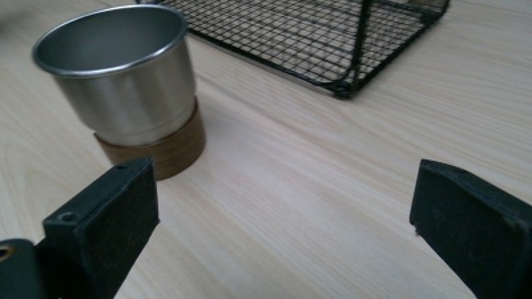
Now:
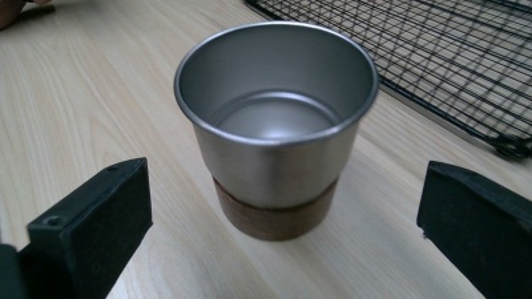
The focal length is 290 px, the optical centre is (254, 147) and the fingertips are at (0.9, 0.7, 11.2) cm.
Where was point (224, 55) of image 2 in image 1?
[83, 36]
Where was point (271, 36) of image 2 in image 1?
[119, 18]
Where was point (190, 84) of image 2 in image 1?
[51, 55]
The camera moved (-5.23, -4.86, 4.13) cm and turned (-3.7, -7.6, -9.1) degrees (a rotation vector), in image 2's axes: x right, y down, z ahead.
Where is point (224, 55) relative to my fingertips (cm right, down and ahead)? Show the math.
Same point in image 1: (83, 36)
Lens distortion: small
Corrected for the turn = (83, 36) rotated by (3.7, 7.6, 9.1) degrees = (147, 0)
Shift in x = 147 - 224 = -77 px
Pixels from centre = 147 - 254 = -107 px
Depth = (focal length * move right - pixels from centre * move ahead) / shift = (290 * (-5.23) - (-107) * 4.13) / (-77) = (-1516.7 - (-441.91)) / (-77) = -1074.79 / (-77) = 14.0 cm
Right of the camera = (x - centre x) * depth / focal length = (224 - 254) * 14.0 / 290 = -1.4 cm
Down from the camera = (y - centre y) * depth / focal length = (55 - 147) * 14.0 / 290 = -4.4 cm
Offset = (right, down, depth) - fingertips = (-1.4, -4.4, 14.0) - (0.9, 0.7, 11.2) = (-2.3, -5.1, 2.8) cm
Between the fingers? no
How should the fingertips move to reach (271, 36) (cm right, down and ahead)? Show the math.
Same point in image 1: (119, 18)
Lens distortion: small
Corrected for the turn = (119, 18) rotated by (3.7, 7.6, 9.1) degrees = (182, -15)
Shift in x = 182 - 271 = -89 px
Pixels from centre = 182 - 254 = -72 px
Depth = (focal length * move right - pixels from centre * move ahead) / shift = (290 * (-5.23) - (-72) * 4.13) / (-89) = (-1516.7 - (-297.36)) / (-89) = -1219.34 / (-89) = 13.7 cm
Right of the camera = (x - centre x) * depth / focal length = (271 - 254) * 13.7 / 290 = 0.8 cm
Down from the camera = (y - centre y) * depth / focal length = (36 - 147) * 13.7 / 290 = -5.2 cm
Offset = (right, down, depth) - fingertips = (0.8, -5.2, 13.7) - (0.9, 0.7, 11.2) = (-0.1, -5.9, 2.5) cm
Between the fingers? no
